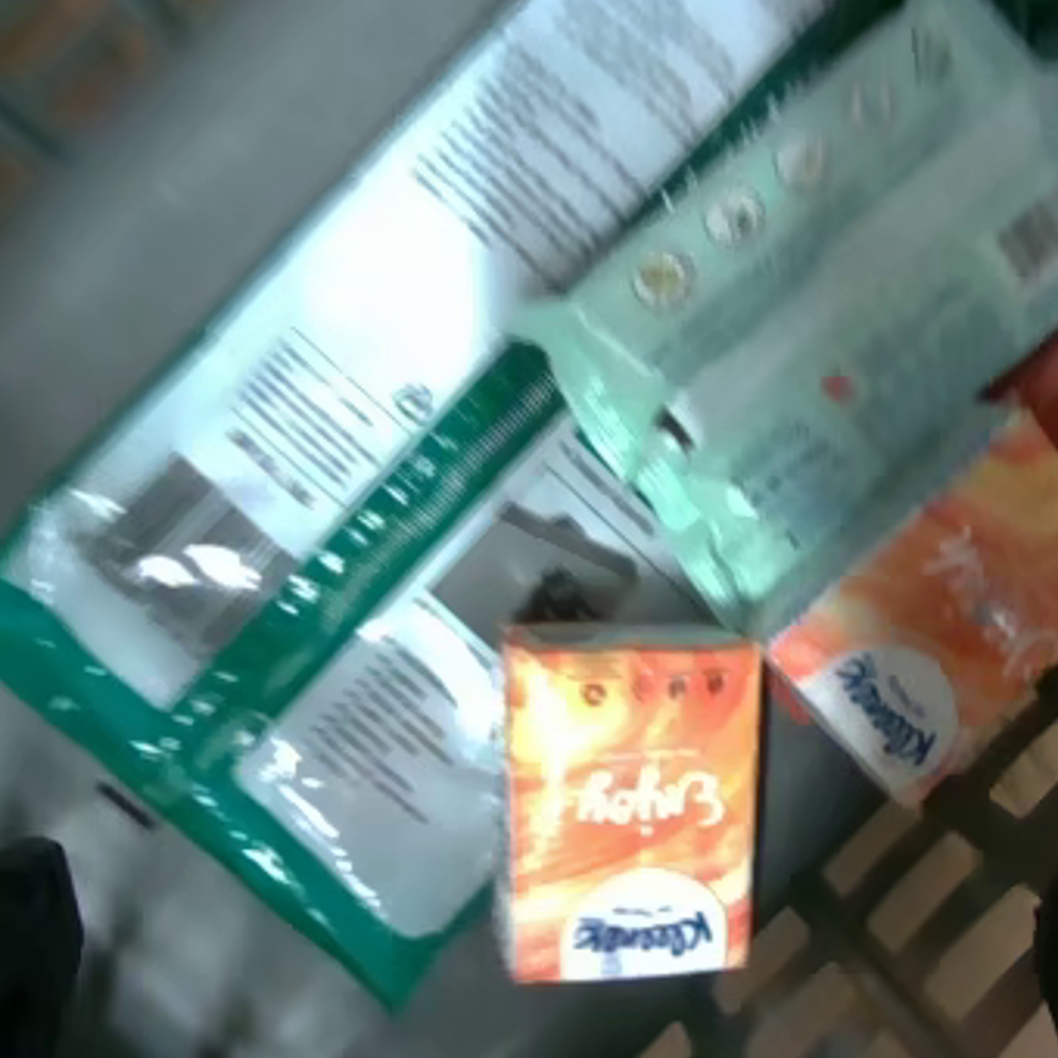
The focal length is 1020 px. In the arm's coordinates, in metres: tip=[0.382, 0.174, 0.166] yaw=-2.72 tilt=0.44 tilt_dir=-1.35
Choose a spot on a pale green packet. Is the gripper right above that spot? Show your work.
Pale green packet: pixel (795, 322)
Where the gripper would land: (492, 689)
Error right in the image ~ 0.062 m
Error up in the image ~ 0.076 m
Image right, in the arm's axes = (cos(yaw), sin(yaw)) = (cos(-2.72), sin(-2.72)) = (-0.912, -0.409)
Image up, in the arm's axes = (-sin(yaw), cos(yaw)) = (0.409, -0.912)
Move = error right * image right + error up * image up = 0.062 * (-0.912, -0.409) + 0.076 * (0.409, -0.912) = (-0.025, -0.095) m
Goal = tip + move = (0.382, 0.174) + (-0.025, -0.095) = (0.357, 0.079) m
Length of the move = sqrt((-0.025)**2 + (-0.095)**2) = 0.098 m
Lined up (within 0.02 m)? 0.098 >= 0.02, so no
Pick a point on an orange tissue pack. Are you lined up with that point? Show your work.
Orange tissue pack: pixel (636, 698)
Where the gripper would land: (492, 689)
Error right in the image ~ 0.028 m
Error up in the image ~ -0.001 m
Image right, in the arm's axes = (cos(yaw), sin(yaw)) = (cos(-2.72), sin(-2.72)) = (-0.912, -0.409)
Image up, in the arm's axes = (-sin(yaw), cos(yaw)) = (0.409, -0.912)
Move = error right * image right + error up * image up = 0.028 * (-0.912, -0.409) + (-0.001) * (0.409, -0.912) = (-0.026, -0.011) m
Goal = tip + move = (0.382, 0.174) + (-0.026, -0.011) = (0.356, 0.163) m
Length of the move = sqrt((-0.026)**2 + (-0.011)**2) = 0.028 m
Lined up (within 0.02 m)? 0.028 >= 0.02, so no
